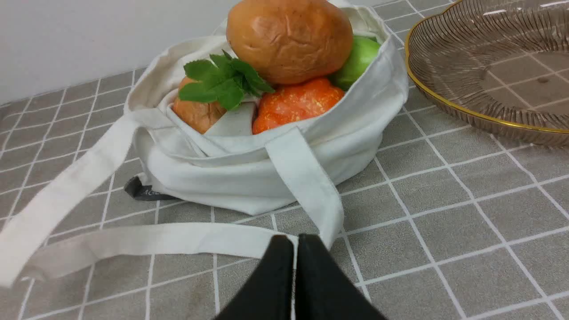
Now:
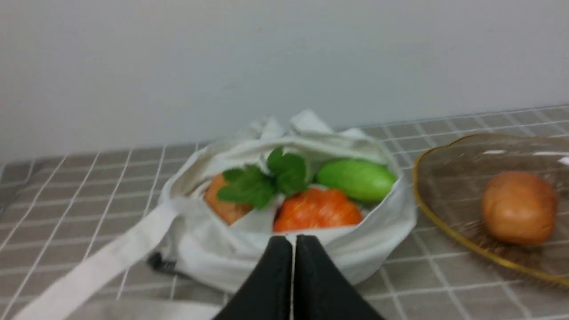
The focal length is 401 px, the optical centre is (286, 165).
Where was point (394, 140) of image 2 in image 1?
[382, 23]
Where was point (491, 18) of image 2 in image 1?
out of view
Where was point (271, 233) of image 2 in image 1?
[249, 135]
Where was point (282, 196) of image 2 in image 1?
[258, 95]
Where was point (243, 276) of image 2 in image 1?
[224, 182]
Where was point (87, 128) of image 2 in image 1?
[45, 62]
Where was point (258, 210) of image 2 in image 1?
[232, 111]
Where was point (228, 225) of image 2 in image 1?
[201, 132]
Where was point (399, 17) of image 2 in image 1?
out of view
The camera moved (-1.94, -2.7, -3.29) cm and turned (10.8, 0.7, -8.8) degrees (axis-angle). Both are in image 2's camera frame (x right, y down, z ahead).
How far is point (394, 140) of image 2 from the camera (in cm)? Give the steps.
Match in image 1: (382, 23)
Lens distortion: small
With the camera's turn undone = (382, 23) rotated by (-10.8, -0.7, 8.8) degrees = (387, 119)
Disparity in y = 119 − 140 = -21 px
Pixels from centre = 119 − 165 = -46 px
Depth = (focal length × move down − pixels from centre × move ahead) ÷ disparity = (401 × (-2.7) − (-46) × (-3.29)) ÷ (-21) = (-1082.7 − 151.34) ÷ (-21) = -1234.04 ÷ (-21) = 58.8 cm
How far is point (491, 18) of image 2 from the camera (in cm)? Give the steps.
Match in image 1: out of view, so can't triangulate
Depth by eye ≈ 55.9 cm
